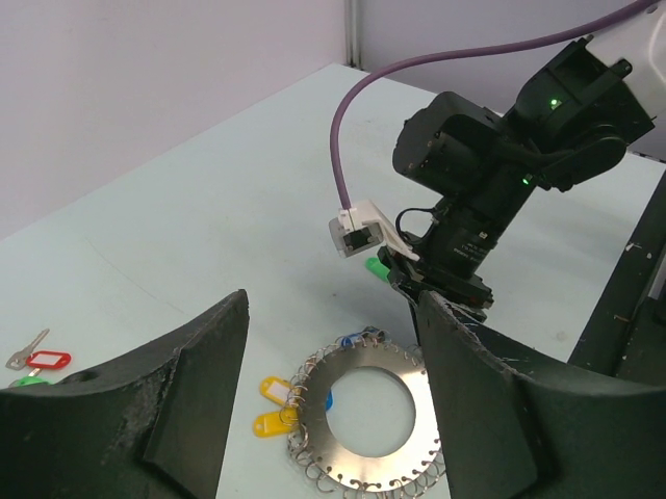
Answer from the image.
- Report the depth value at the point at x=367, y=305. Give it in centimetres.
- Roughly 48.1 centimetres.
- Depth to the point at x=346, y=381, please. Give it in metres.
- Estimated at 0.418 metres.
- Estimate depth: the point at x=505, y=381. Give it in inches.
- It's 3.0 inches away.
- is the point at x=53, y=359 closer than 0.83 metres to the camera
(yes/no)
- Yes.
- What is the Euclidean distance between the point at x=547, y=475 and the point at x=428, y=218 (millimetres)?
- About 528 millimetres, straight-line.
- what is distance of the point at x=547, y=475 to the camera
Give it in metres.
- The depth is 0.065 metres.
